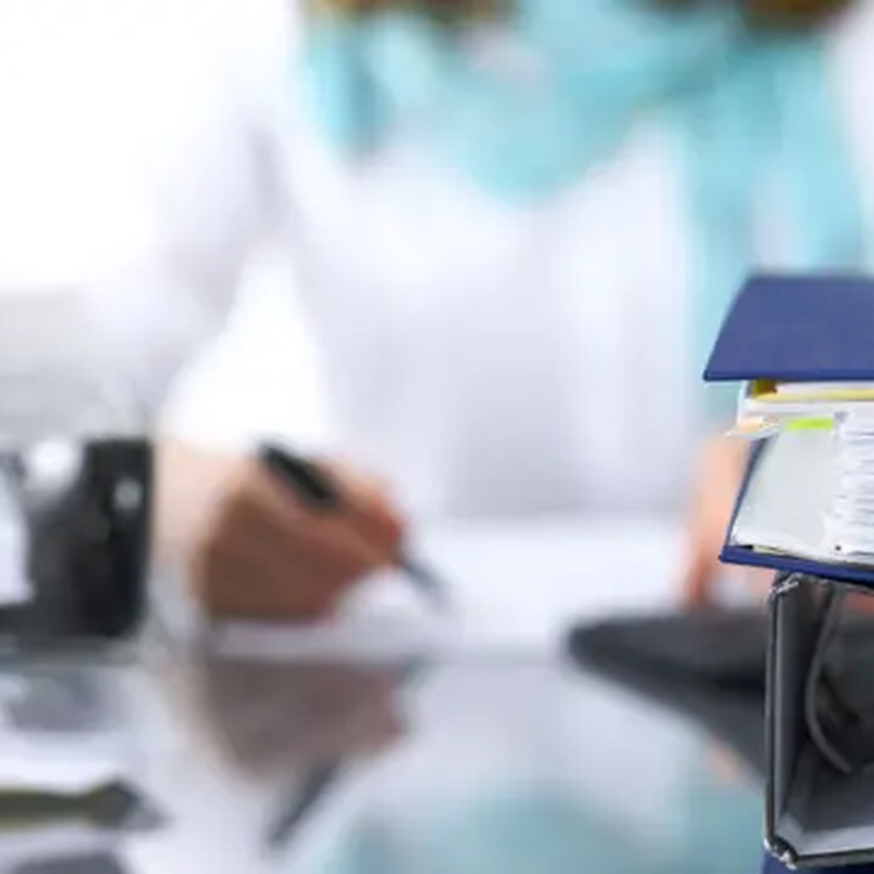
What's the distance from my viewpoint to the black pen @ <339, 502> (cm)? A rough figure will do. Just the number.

141

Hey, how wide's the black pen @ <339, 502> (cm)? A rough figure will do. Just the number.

1

